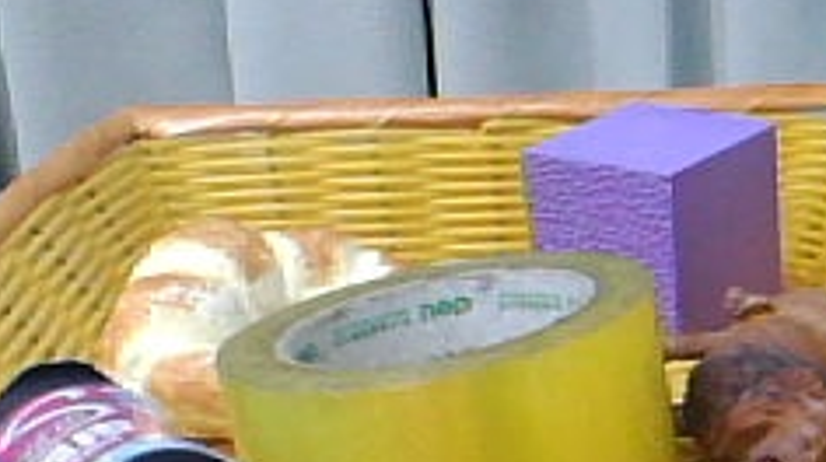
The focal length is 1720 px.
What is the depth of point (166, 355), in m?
0.48
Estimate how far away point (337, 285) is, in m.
0.52
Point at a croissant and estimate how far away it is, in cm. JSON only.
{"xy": [215, 274], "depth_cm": 49.9}
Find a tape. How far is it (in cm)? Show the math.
Location: (463, 397)
Edges: (234, 415), (668, 395)
Apparent size = √((668 − 234)² + (415 − 395)²) = 434 px
Physical size ≈ 10.3 cm
Depth = focal length × physical size / apparent size = 1720 × 10.3 / 434 = 40.8 cm
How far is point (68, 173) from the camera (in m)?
0.56
